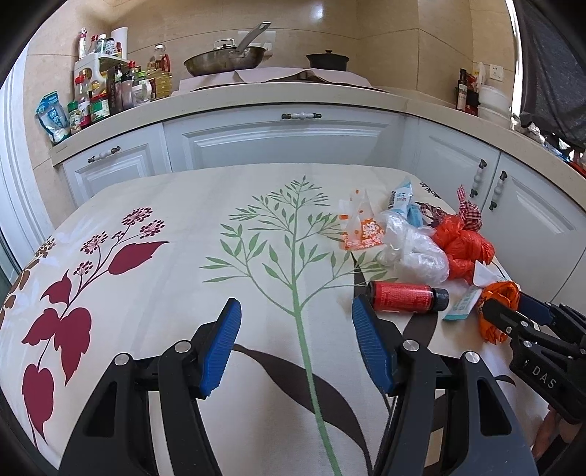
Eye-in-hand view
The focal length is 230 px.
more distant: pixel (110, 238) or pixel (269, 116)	Pixel (269, 116).
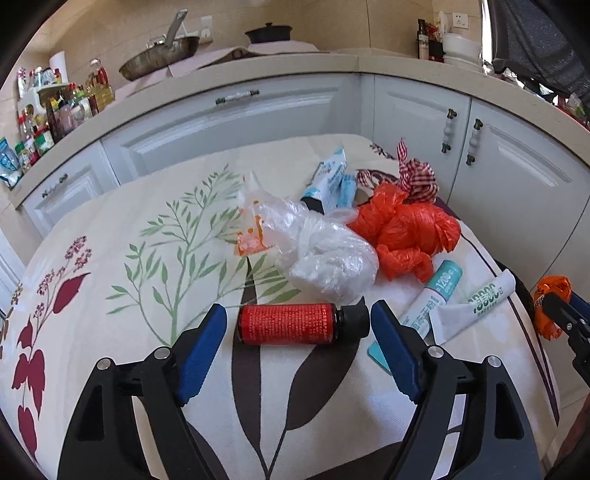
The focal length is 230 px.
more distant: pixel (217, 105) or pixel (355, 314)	Pixel (217, 105).
